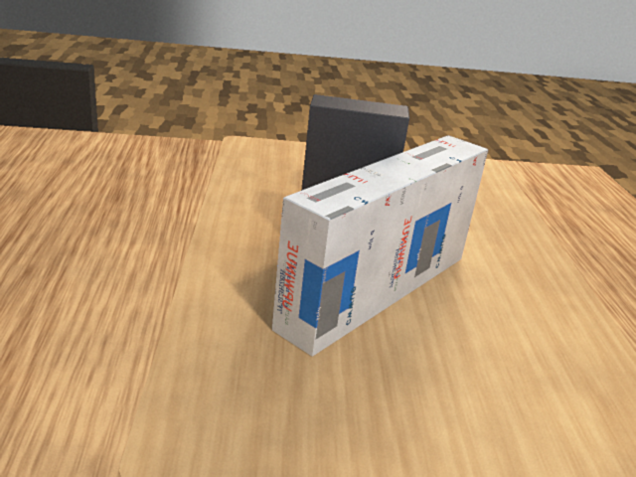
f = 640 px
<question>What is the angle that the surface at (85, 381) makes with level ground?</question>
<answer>roughly 0 deg</answer>
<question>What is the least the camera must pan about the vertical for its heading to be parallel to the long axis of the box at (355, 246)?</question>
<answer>roughly 38 deg</answer>
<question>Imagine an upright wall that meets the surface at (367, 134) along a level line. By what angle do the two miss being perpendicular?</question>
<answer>roughly 90 deg</answer>
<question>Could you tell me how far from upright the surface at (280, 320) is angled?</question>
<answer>roughly 0 deg</answer>
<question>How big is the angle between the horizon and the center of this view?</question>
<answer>roughly 29 deg</answer>
